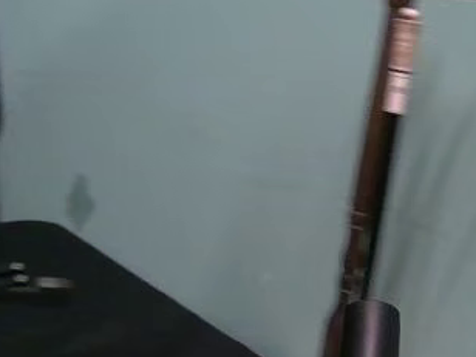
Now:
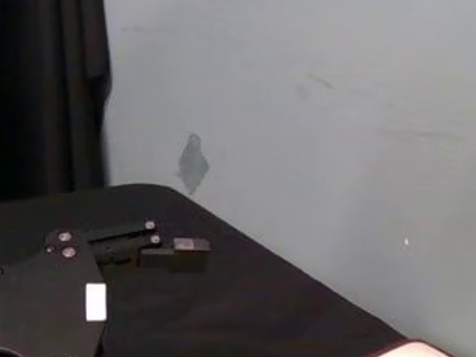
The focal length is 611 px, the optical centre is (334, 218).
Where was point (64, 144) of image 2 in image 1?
out of view
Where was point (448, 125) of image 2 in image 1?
[298, 177]
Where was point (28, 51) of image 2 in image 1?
out of view
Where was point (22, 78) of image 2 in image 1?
out of view
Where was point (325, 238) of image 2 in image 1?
[199, 273]
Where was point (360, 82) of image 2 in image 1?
[227, 136]
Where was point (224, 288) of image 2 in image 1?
[102, 320]
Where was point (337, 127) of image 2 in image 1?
[208, 174]
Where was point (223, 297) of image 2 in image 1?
[100, 328]
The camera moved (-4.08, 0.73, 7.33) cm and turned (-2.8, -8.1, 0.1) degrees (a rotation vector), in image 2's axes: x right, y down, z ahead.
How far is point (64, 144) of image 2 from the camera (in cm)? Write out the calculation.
Same point in image 1: out of view, so can't triangulate
Depth by eye ≈ 87.9 cm
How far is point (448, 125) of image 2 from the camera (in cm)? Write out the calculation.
Same point in image 1: (298, 177)
Lens distortion: small
Without the rotation = (298, 177) rotated by (2.8, 8.1, -0.1) degrees = (384, 147)
Parallax in x = 384 − 448 = -64 px
Pixels from centre = 384 − 334 = 50 px
Depth = (focal length × move right − pixels from centre × move ahead) / parallax = (611 × (-4.08) − 50 × 7.33) / (-64) = (-2492.88 − 366.5) / (-64) = -2859.38 / (-64) = 44.7 cm
